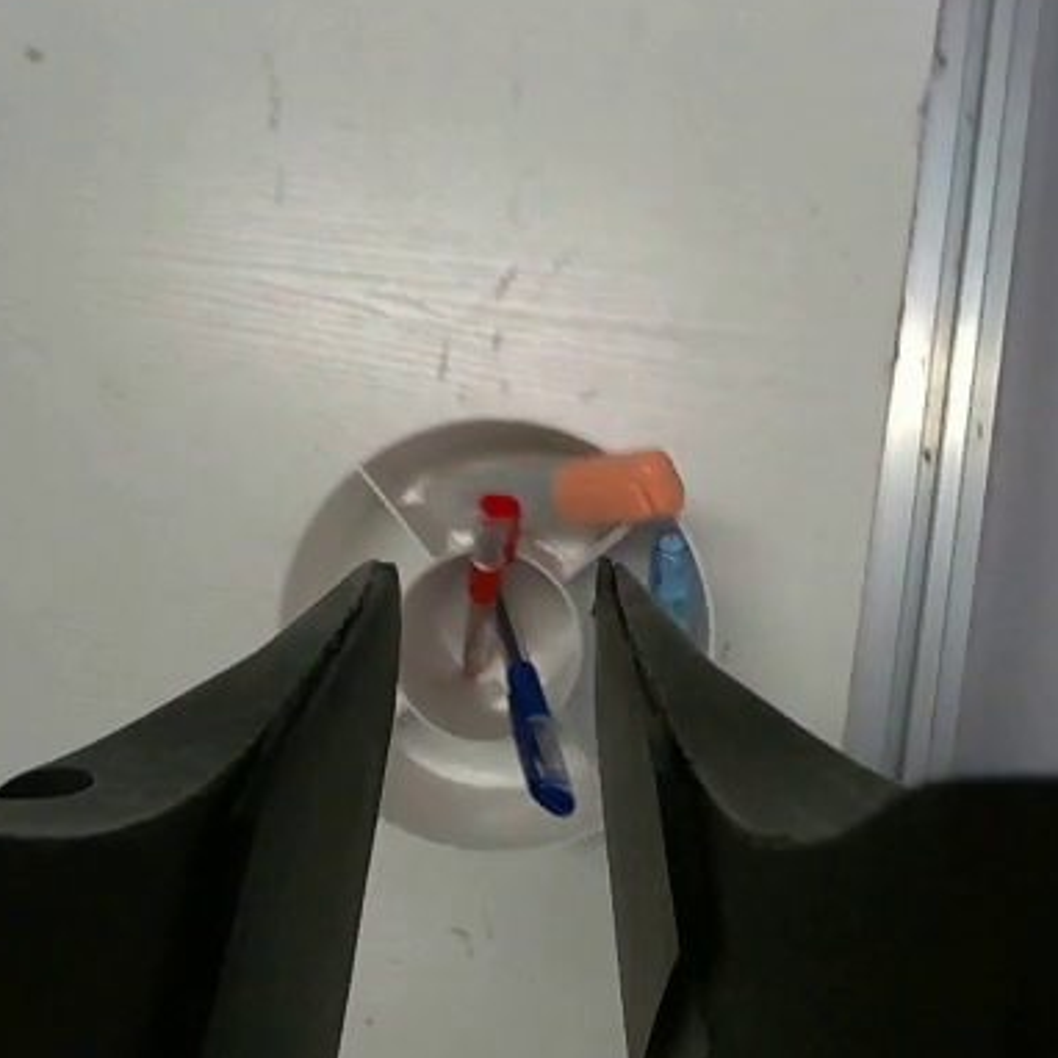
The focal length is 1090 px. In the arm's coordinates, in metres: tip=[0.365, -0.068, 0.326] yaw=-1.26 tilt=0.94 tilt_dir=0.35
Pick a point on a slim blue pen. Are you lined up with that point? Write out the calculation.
Slim blue pen: at (530, 715)
Where the gripper would land if it went straight down: (556, 553)
Gap right in the picture: about -0.006 m
Gap up in the picture: about -0.048 m
Picture right, in the arm's axes = (cos(yaw), sin(yaw)) = (cos(-1.26), sin(-1.26)) = (0.306, -0.952)
Picture up, in the arm's axes = (-sin(yaw), cos(yaw)) = (0.952, 0.306)
Move = gap right * picture right + gap up * picture up = -0.006 * (0.306, -0.952) + (-0.048) * (0.952, 0.306) = (-0.048, -0.009) m
Target = tip + move = (0.365, -0.068) + (-0.048, -0.009) = (0.317, -0.077) m
Length of the move = sqrt((-0.048)^2 + (-0.009)^2) = 0.049 m
Lined up (within 0.02 m)? 0.049 >= 0.02, so no
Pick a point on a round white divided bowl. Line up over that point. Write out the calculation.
Round white divided bowl: at (408, 505)
Where the gripper would land if it went straight down: (556, 553)
Gap right in the picture: about -0.053 m
Gap up in the picture: about 0.016 m
Picture right, in the arm's axes = (cos(yaw), sin(yaw)) = (cos(-1.26), sin(-1.26)) = (0.306, -0.952)
Picture up, in the arm's axes = (-sin(yaw), cos(yaw)) = (0.952, 0.306)
Move = gap right * picture right + gap up * picture up = -0.053 * (0.306, -0.952) + 0.016 * (0.952, 0.306) = (-0.001, 0.055) m
Target = tip + move = (0.365, -0.068) + (-0.001, 0.055) = (0.364, -0.013) m
Length of the move = sqrt((-0.001)^2 + 0.055^2) = 0.055 m
Lined up to begin with (within 0.02 m)? 0.055 >= 0.02, so no
